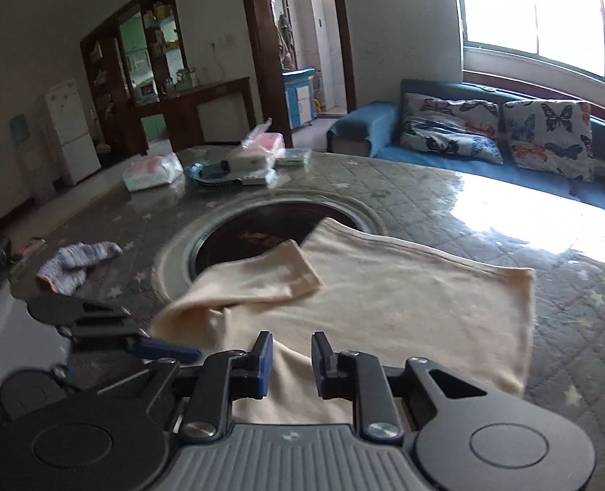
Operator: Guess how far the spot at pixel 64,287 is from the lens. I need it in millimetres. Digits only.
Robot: 367
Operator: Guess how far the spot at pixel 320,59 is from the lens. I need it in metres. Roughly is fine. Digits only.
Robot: 3.82
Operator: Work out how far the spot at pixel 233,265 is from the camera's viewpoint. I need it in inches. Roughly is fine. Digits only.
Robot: 15
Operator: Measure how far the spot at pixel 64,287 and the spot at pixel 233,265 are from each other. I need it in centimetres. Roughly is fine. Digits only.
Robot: 28
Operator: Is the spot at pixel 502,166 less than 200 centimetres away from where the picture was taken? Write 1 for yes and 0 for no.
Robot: 1
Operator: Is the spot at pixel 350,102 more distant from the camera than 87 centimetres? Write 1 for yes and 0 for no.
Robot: 1
